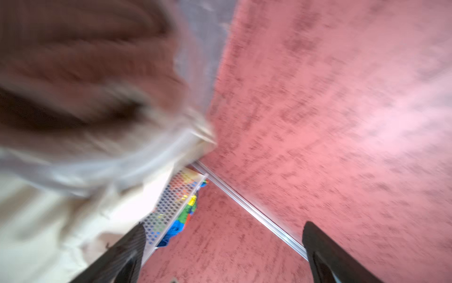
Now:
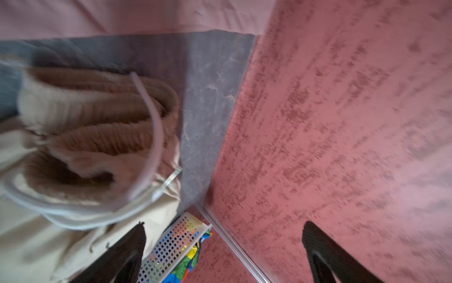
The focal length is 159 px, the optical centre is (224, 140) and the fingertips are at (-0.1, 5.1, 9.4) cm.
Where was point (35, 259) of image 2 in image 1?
[33, 234]
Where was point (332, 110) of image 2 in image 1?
[344, 35]
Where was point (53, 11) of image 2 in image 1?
out of view
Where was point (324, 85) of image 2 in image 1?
[339, 1]
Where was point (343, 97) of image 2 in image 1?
[359, 16]
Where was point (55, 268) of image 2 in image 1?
[60, 240]
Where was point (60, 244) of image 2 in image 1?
[59, 214]
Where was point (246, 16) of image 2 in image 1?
out of view
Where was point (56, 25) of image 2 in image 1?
out of view
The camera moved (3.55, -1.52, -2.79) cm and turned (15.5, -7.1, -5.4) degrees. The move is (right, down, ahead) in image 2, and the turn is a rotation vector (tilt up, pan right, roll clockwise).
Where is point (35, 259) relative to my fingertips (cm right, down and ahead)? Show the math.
Same point in image 1: (33, 234)
Lens distortion: small
With the camera's turn undone = (33, 234) rotated by (-15.5, 7.1, 5.4) degrees = (36, 263)
Parallax in y = 263 − 259 = 4 px, too small to triangulate
Estimated depth ≈ 15.7 cm
Right of the camera ≈ -18.7 cm
Down from the camera ≈ 11.0 cm
Offset = (right, down, depth) − fingertips = (-18.7, 11.0, 15.7) − (-0.1, 5.1, 9.4) = (-18.6, 5.9, 6.3) cm
Between the fingers? no
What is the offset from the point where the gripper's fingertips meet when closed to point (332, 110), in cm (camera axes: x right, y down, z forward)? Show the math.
Same point in image 1: (344, 35)
Lens distortion: small
With the camera's turn undone = (344, 35) rotated by (-15.5, 7.1, 5.4) degrees = (368, 93)
Parallax in x = 368 − 332 = 36 px
Pixels from centre = 368 − 224 = 144 px
Depth = (focal length × move right − pixels from centre × move ahead) ÷ parallax = (159 × 3.55 − 144 × (-2.79)) ÷ 36 = (564.45 − (-401.76)) ÷ 36 = 966.21 ÷ 36 = 26.8 cm
Right of the camera ≈ 18.3 cm
Down from the camera ≈ -4.7 cm
Offset = (right, down, depth) − fingertips = (18.3, -4.7, 26.8) − (-0.1, 5.1, 9.4) = (18.4, -9.8, 17.4) cm
Between the fingers? no
